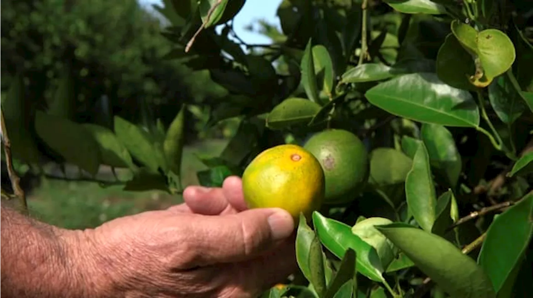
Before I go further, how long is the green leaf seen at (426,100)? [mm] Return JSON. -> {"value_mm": 79}
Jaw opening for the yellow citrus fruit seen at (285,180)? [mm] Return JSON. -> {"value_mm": 61}
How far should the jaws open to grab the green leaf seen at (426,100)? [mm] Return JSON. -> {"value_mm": 35}
